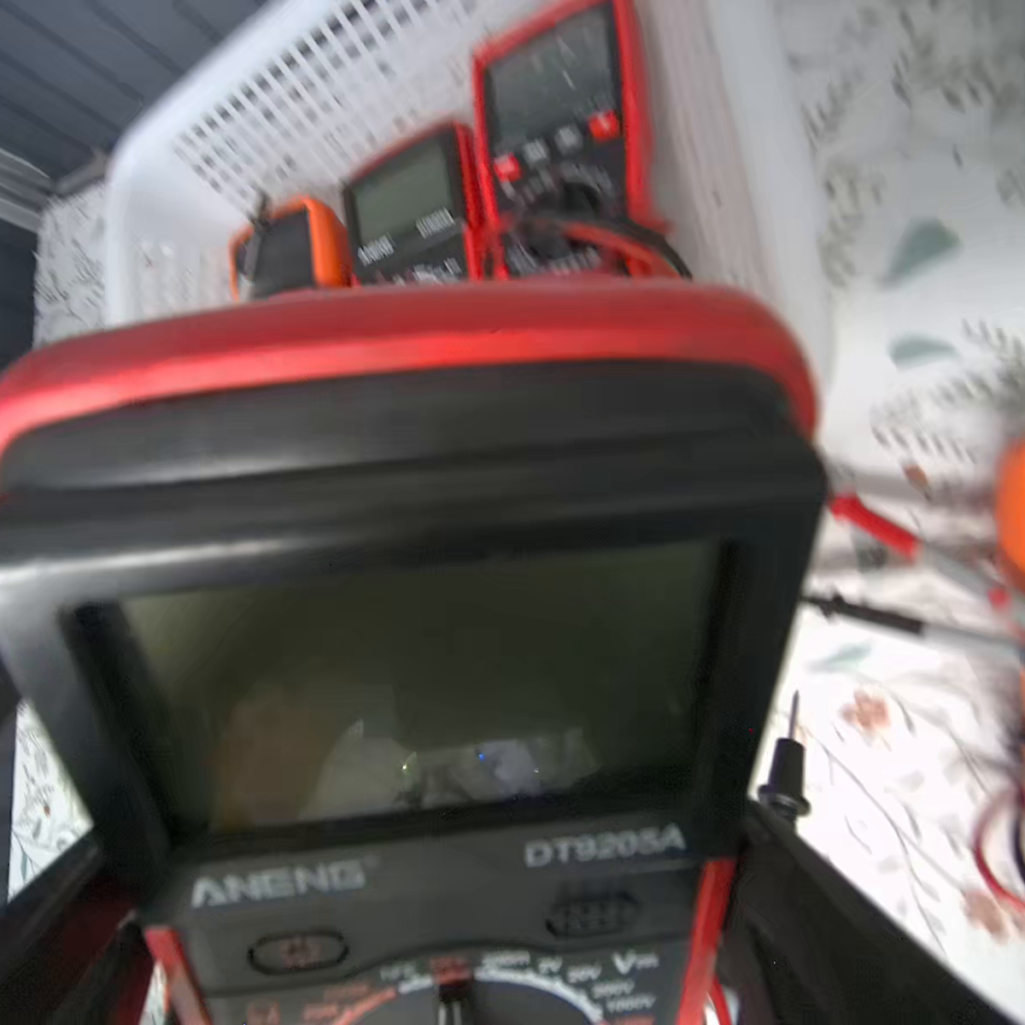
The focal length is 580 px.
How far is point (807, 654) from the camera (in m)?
0.26
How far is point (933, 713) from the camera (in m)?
0.24
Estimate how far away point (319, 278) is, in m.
0.35
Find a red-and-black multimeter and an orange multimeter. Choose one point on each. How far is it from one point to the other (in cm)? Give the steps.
Red-and-black multimeter: at (561, 104), depth ≈ 27.3 cm
Orange multimeter: at (288, 254), depth ≈ 36.6 cm
Gap across the image ≈ 15.9 cm
Depth gap = 36.6 − 27.3 = 9.3 cm
Distance = √(gap across the image² + depth gap²) = √(15.9² + 9.3²) = 18.4 cm
